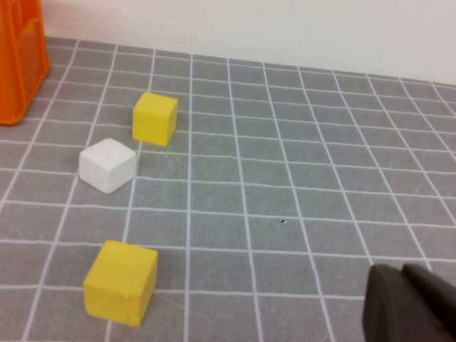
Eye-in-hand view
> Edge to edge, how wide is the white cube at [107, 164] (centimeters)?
That'd be about 4.8 centimeters.
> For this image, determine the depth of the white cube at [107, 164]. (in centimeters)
The white cube at [107, 164] sits about 35.9 centimeters away.
